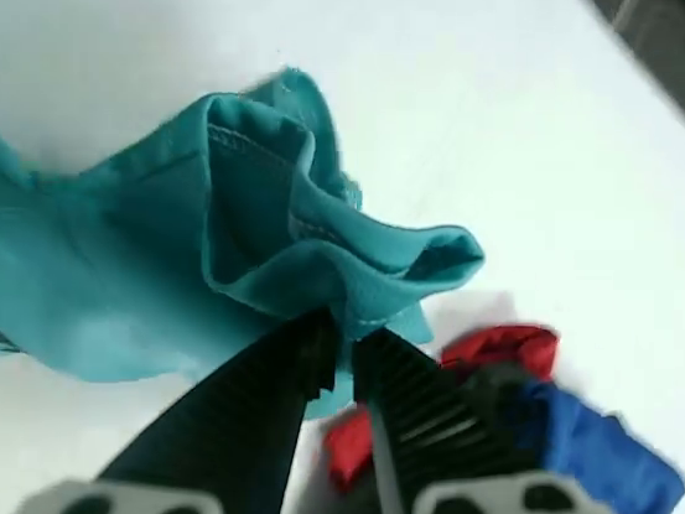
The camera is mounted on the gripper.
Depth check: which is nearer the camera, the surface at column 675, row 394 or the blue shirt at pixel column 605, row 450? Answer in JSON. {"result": "blue shirt at pixel column 605, row 450"}
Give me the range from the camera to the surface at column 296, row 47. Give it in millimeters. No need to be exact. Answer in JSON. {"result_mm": 313}
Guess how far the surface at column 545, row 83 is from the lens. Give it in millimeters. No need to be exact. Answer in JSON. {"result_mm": 380}
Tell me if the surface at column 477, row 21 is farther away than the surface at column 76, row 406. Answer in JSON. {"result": true}
